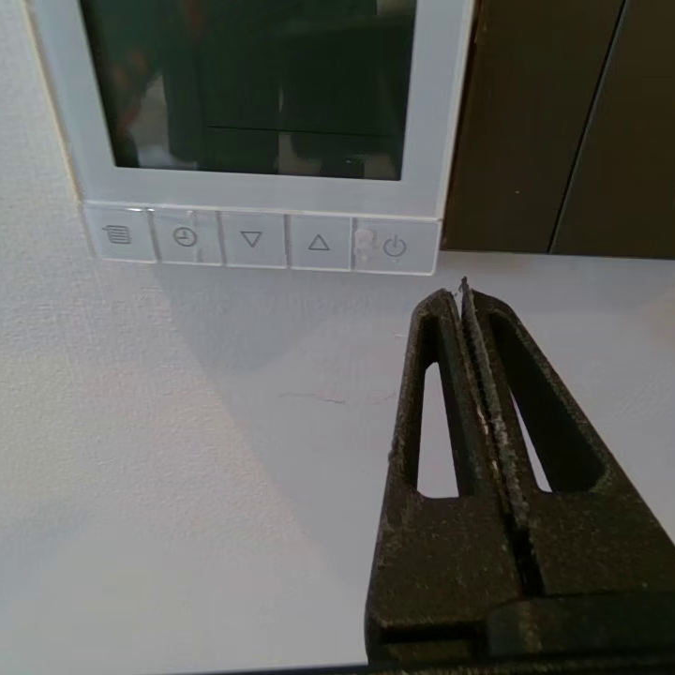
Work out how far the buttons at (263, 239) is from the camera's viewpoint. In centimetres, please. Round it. Approximately 15 centimetres.
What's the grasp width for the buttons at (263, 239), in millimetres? Around 15 millimetres, I'd say.
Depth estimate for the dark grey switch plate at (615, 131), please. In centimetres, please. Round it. About 14 centimetres.
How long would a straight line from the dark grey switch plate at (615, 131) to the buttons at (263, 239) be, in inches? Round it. 3 inches or so.
